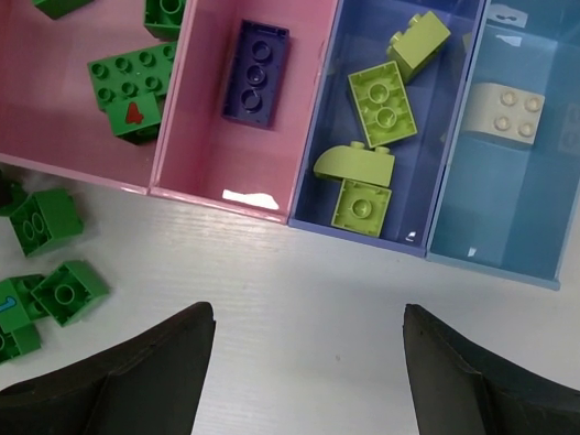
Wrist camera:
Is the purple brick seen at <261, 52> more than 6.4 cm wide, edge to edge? no
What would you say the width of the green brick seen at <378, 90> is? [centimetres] In reality, the green brick seen at <378, 90> is 3.3 cm wide.
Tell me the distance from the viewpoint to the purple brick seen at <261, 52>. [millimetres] The range from the camera to the purple brick seen at <261, 52> is 279 mm.
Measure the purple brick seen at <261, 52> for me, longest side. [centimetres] Taking its longest dimension, the purple brick seen at <261, 52> measures about 6.3 cm.
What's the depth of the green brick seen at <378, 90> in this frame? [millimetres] The range from the camera to the green brick seen at <378, 90> is 278 mm.
